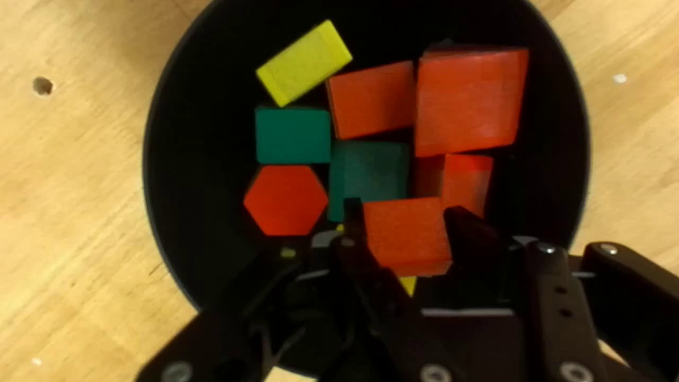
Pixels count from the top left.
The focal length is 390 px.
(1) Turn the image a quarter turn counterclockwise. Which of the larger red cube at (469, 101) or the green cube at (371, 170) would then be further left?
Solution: the larger red cube
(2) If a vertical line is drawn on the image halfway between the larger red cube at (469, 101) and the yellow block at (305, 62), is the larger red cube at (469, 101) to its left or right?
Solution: right
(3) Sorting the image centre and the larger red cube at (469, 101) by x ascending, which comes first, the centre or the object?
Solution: the centre
